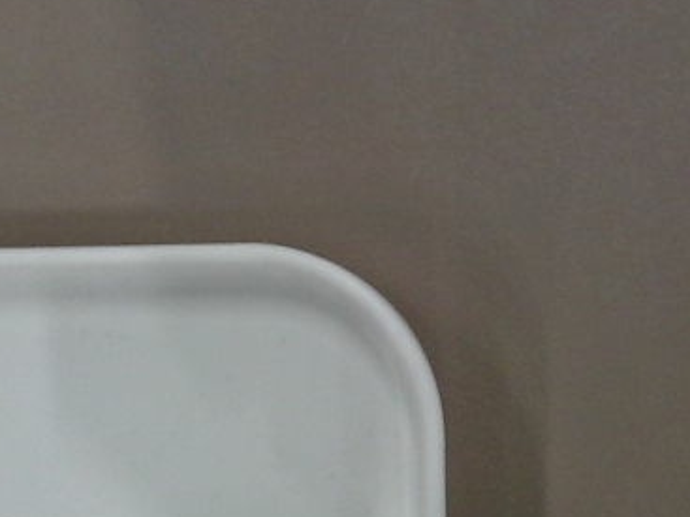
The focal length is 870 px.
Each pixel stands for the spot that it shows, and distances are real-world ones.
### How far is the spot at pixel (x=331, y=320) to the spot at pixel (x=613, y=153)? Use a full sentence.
The estimated distance from the spot at pixel (x=613, y=153) to the spot at pixel (x=331, y=320) is 2.4 in.

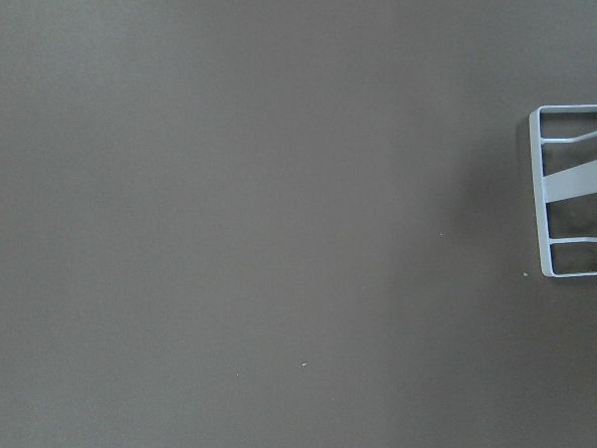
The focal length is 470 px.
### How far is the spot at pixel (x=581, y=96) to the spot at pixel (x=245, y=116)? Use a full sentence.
The estimated distance from the spot at pixel (x=245, y=116) to the spot at pixel (x=581, y=96) is 10.5 in.

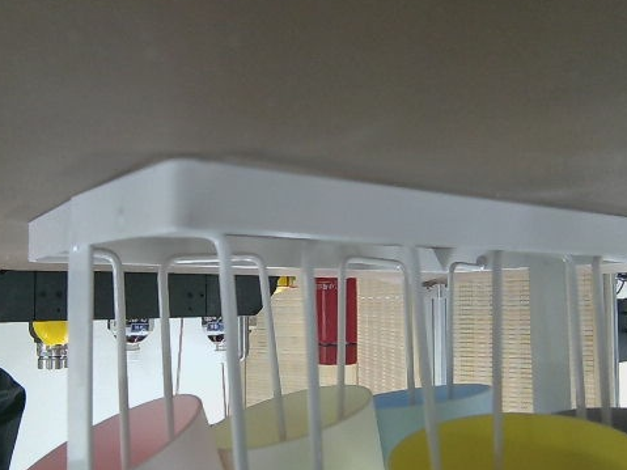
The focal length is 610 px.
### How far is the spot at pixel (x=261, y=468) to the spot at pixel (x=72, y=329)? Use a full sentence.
The estimated distance from the spot at pixel (x=72, y=329) to the spot at pixel (x=261, y=468) is 3.8 in.

